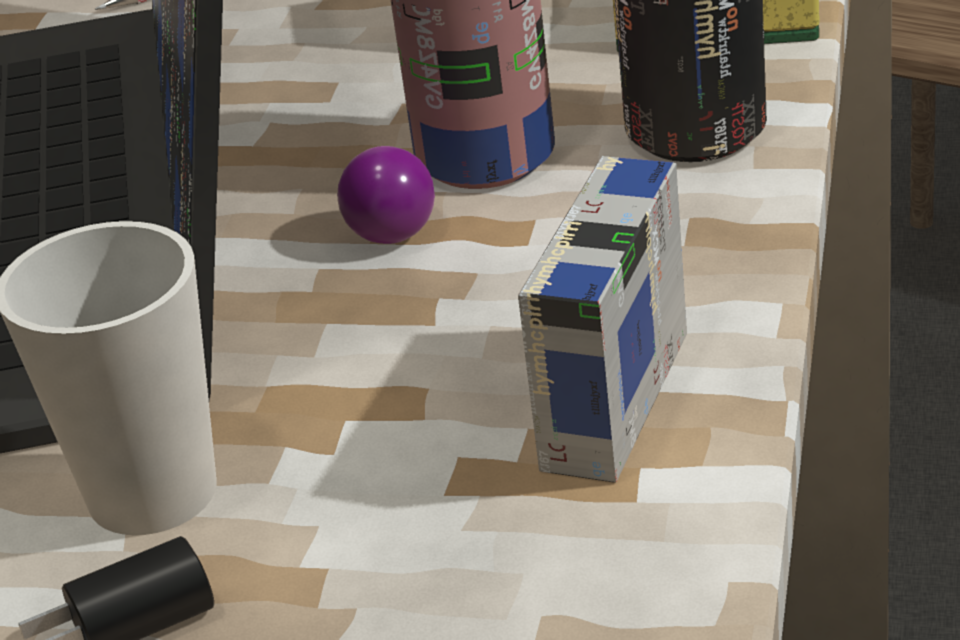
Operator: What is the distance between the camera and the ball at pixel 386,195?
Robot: roughly 80.1 cm
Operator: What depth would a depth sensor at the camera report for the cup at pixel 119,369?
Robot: roughly 64.3 cm
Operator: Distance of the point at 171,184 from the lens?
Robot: roughly 83.3 cm
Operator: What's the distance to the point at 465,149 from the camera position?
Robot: roughly 83.8 cm
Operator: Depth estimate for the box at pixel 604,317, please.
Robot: roughly 65.0 cm
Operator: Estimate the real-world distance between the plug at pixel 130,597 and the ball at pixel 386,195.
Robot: roughly 22.7 cm
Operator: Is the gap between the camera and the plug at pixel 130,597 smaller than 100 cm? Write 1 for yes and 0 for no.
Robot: 1
